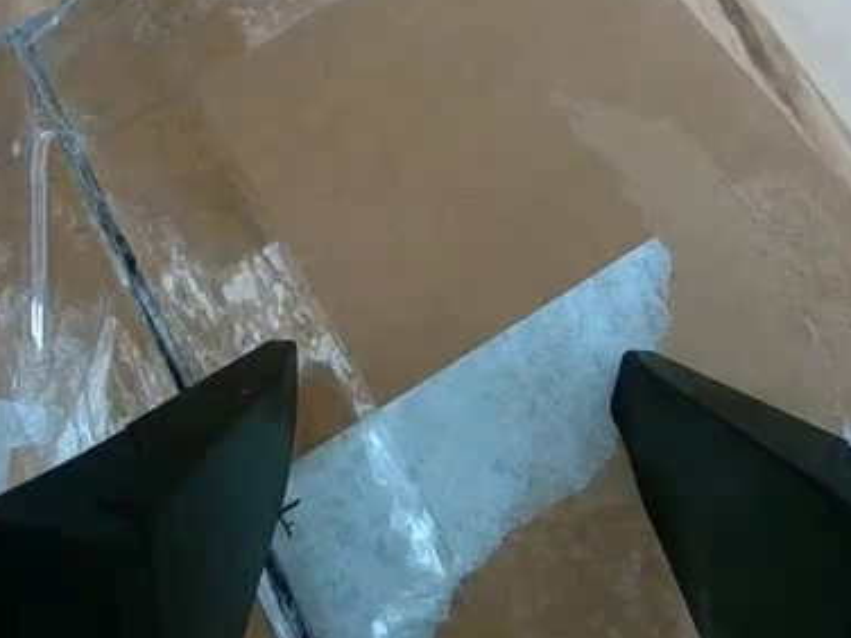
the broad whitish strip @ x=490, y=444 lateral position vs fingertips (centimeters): 0.4 to the right
